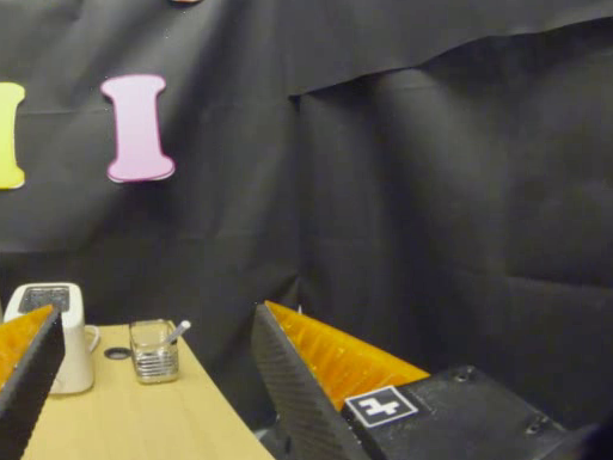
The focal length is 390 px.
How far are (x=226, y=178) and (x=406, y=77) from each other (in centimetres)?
53.6

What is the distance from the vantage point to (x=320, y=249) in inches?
40.23

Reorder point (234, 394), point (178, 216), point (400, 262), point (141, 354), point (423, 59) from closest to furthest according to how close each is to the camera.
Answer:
point (141, 354) → point (423, 59) → point (400, 262) → point (178, 216) → point (234, 394)

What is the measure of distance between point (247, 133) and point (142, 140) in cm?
28.4

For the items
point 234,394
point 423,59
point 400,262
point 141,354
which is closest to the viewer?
point 141,354

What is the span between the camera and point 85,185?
2.598ft

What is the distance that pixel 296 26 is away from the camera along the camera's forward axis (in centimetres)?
94.1

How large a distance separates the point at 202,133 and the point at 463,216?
0.678m

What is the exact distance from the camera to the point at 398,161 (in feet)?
2.594

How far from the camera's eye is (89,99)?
30.16 inches

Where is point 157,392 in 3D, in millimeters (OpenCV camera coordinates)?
(-215, 322, 564)

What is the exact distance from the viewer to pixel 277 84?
1010 mm

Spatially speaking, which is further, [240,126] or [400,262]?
[240,126]

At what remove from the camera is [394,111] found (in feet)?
2.530

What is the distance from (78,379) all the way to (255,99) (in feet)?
2.849

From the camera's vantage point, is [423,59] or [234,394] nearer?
[423,59]

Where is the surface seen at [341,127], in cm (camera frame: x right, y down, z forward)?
(9.4, -27.1, 90.5)

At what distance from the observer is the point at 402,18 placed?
692 millimetres

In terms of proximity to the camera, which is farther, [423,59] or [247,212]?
[247,212]

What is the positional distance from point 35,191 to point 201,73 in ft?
1.812

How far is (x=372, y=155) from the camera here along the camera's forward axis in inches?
33.31

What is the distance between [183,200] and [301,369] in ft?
2.883

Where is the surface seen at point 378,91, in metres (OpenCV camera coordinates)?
(0.179, -0.326, 0.795)
